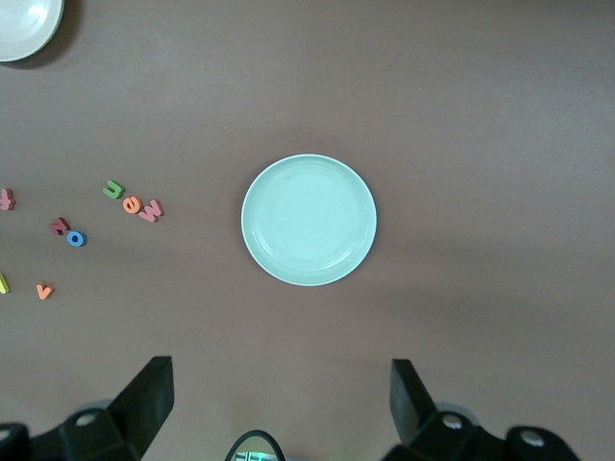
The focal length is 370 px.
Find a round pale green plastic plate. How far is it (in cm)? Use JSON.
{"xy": [308, 211], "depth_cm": 56.4}
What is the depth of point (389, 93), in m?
0.523
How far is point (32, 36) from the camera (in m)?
0.515
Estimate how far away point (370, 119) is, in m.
0.532
